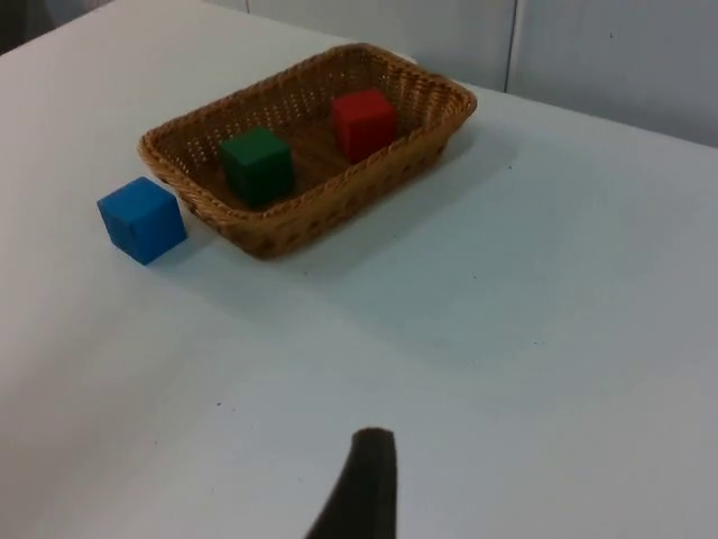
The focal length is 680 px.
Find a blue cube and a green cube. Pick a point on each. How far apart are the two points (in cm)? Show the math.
Blue cube: pixel (140, 213), depth ≈ 58.6 cm
Green cube: pixel (255, 157), depth ≈ 61.4 cm
Gap in the image plane ≈ 10.8 cm
Depth gap = 61.4 - 58.6 = 2.8 cm
Straight-line distance = sqrt(gap in the image plane^2 + depth gap^2) = sqrt(10.8^2 + 2.8^2) = 11.2 cm
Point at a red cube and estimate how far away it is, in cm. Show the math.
Location: (365, 118)
Opposite edges: (336, 132), (396, 117)
Span in the image = sqrt((396 - 336)^2 + (132 - 117)^2) = 62 px
Physical span ≈ 6.1 cm
Depth = focal length * physical span / span in the image = 680 * 6.1 / 62 = 66.9 cm
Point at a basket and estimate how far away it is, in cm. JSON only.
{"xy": [290, 103], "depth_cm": 72.6}
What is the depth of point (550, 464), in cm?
45.3
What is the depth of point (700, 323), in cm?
53.3
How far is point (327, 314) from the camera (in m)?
0.559
